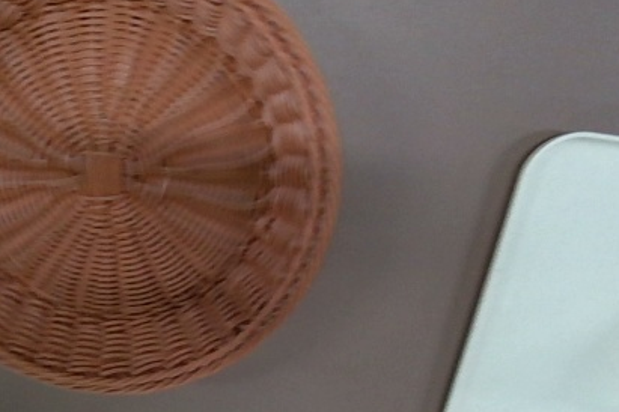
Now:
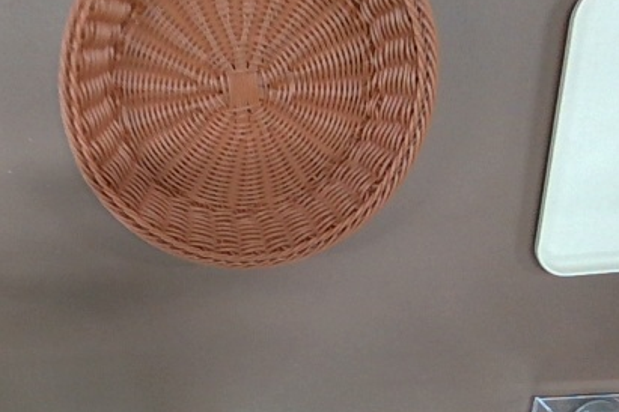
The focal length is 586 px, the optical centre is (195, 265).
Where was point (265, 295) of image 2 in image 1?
out of view
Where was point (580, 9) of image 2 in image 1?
[533, 163]
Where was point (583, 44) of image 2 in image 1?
[532, 204]
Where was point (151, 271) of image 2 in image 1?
out of view
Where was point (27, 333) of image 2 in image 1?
out of view
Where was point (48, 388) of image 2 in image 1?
out of view
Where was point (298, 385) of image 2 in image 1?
out of view
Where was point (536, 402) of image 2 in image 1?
out of view
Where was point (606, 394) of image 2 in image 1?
out of view
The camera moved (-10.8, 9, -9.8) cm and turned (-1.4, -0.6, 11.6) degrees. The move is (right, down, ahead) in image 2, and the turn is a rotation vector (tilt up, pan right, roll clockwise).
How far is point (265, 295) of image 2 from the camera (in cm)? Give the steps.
Same point in image 1: out of view, so can't triangulate
Depth by eye ≈ 57.7 cm
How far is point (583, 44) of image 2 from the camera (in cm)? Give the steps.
Same point in image 1: (532, 204)
Lens distortion: small
Without the rotation = (532, 204) rotated by (1.4, 0.6, -11.6) degrees = (521, 121)
Parallax in y = 121 - 44 = 77 px
Pixels from centre = 121 - 265 = -144 px
Depth = (focal length × move down - pixels from centre × move ahead) / parallax = (586 × 9 - (-144) × (-9.8)) / 77 = (5274 - 1411.2) / 77 = 3862.8 / 77 = 50.2 cm
